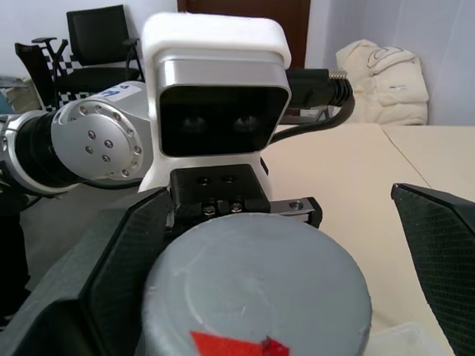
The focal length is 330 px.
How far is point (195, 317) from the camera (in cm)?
6.5
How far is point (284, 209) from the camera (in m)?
0.137
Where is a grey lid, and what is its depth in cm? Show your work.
Position in the image: (251, 278)
Opposite edges: (145, 294), (368, 294)
Span in pixels = 368 − 145 = 223 px
Actual span ≈ 4.9 cm
Distance from the camera = focal length × actual span / span in pixels = 330 × 4.9 / 223 = 7.3 cm
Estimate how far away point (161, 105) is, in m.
0.104
